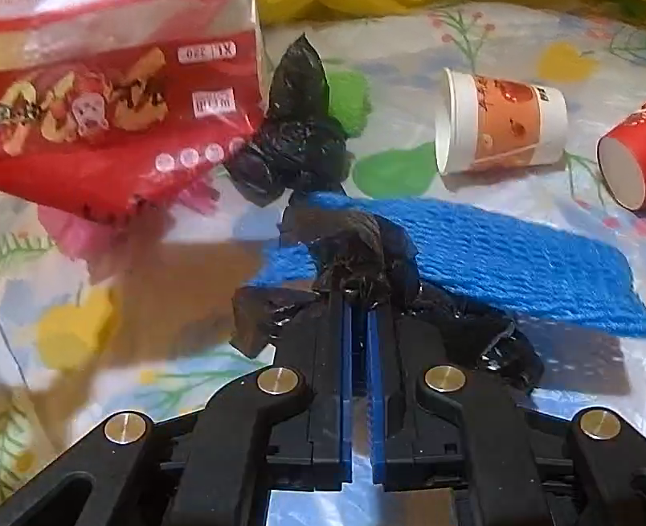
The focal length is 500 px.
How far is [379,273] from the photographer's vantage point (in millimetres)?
124

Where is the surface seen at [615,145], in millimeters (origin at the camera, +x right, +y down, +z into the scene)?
(177, -64, 258)

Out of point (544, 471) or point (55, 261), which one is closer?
point (544, 471)

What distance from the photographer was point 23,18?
0.154 m

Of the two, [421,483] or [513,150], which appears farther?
[513,150]

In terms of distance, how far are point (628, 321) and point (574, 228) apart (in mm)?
144

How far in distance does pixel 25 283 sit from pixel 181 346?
15.2 centimetres

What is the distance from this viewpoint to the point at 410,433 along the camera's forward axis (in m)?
0.077

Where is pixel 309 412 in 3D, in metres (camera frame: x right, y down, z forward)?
(-0.002, 0.026, 0.083)

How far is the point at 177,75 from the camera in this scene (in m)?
0.180

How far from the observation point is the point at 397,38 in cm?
46.1

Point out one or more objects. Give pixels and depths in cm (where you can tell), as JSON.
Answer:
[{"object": "white paper cup", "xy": [500, 124], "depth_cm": 28.3}, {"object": "crumpled black plastic bag", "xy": [360, 260], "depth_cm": 12.7}, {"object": "blue mesh net", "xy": [488, 260]}]

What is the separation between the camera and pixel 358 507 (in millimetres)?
195

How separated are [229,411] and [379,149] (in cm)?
31.1

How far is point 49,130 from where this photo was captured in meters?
0.170

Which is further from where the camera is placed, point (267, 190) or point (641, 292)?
point (267, 190)

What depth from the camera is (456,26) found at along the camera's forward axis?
1.452 feet

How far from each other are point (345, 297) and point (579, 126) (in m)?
0.306
